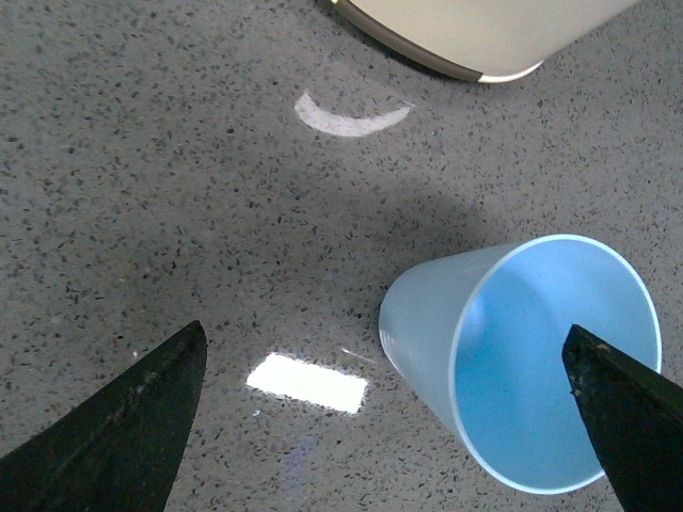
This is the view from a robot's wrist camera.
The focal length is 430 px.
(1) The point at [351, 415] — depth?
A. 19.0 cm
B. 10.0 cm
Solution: A
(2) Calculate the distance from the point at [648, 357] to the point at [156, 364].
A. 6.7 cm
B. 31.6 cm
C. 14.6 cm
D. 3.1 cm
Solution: C
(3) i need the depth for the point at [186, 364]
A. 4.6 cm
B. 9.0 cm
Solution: B
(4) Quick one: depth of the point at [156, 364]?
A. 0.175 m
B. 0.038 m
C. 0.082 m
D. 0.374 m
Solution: C
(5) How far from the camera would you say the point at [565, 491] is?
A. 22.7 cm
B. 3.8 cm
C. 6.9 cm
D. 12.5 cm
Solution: D
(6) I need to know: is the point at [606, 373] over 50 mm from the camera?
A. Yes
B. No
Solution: A
